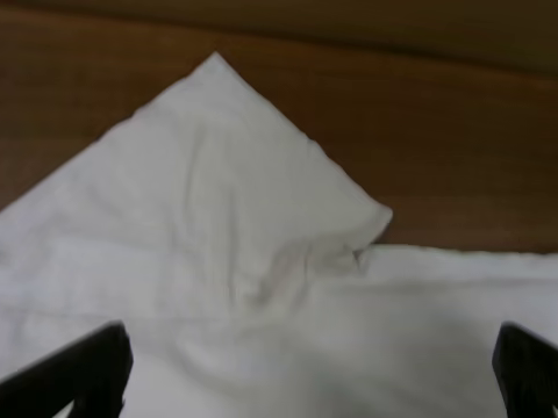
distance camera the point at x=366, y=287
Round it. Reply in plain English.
I'd estimate 26 centimeters.
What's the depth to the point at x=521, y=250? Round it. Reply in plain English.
Estimated at 30 centimeters.
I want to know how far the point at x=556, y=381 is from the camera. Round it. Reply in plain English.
7 centimeters from the camera.
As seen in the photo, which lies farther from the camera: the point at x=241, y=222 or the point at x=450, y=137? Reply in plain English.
That would be the point at x=450, y=137.
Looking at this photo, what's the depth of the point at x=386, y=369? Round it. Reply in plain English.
Estimated at 25 centimeters.
